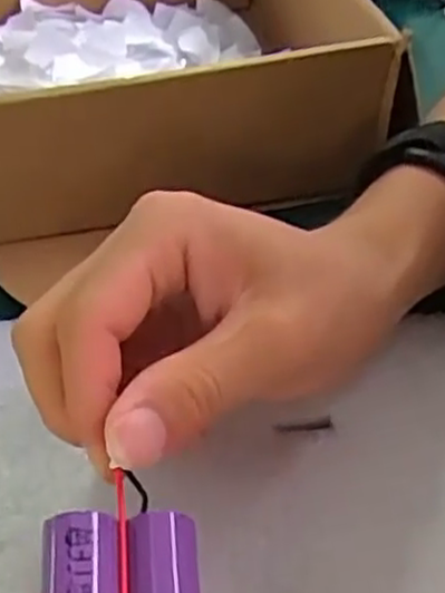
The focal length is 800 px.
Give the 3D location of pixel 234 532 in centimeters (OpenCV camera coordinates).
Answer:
(0.4, 7.2, 24.3)

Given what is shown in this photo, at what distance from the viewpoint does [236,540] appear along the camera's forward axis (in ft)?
0.792

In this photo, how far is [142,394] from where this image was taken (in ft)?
0.639

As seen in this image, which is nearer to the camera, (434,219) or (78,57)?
(434,219)

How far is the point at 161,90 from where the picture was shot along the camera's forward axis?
30.4cm

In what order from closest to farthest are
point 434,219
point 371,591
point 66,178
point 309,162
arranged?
point 371,591
point 434,219
point 66,178
point 309,162

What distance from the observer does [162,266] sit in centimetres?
21.1

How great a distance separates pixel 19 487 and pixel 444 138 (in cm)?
19.0

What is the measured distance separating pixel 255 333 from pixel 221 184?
0.498ft

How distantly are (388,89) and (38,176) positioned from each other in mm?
147

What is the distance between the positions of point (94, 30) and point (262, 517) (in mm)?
277

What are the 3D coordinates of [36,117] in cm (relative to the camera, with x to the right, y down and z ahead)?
(-6.8, -6.6, 29.2)

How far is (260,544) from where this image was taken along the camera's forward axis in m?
0.241

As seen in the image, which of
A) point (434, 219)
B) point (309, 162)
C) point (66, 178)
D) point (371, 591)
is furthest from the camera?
point (309, 162)

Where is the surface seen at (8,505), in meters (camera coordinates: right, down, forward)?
(-0.067, 0.065, 0.247)

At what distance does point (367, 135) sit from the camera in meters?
0.348

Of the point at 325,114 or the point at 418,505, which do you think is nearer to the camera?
the point at 418,505

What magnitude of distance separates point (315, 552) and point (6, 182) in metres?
0.182

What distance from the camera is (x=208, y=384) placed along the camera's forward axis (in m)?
0.200

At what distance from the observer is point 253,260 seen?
0.720ft

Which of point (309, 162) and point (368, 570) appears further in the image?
point (309, 162)

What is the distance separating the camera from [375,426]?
0.270 m
